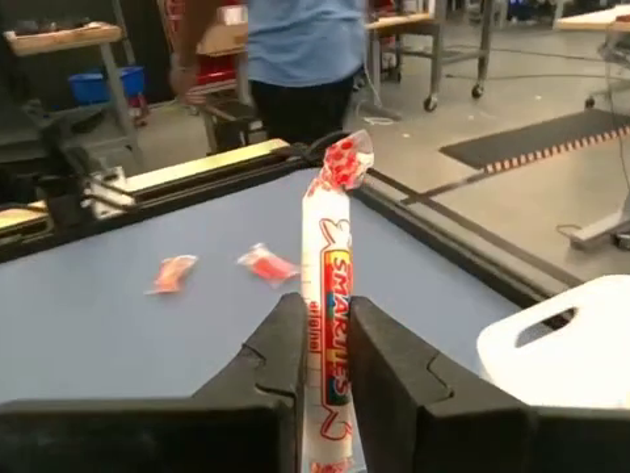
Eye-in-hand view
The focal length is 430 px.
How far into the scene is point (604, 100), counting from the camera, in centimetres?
Close to 333.0 cm.
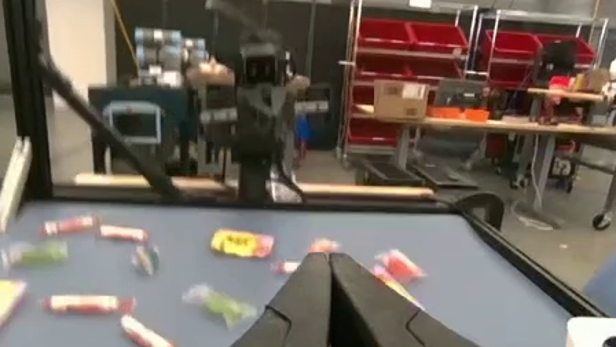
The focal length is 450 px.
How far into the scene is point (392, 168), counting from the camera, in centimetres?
Close to 256.4 cm.
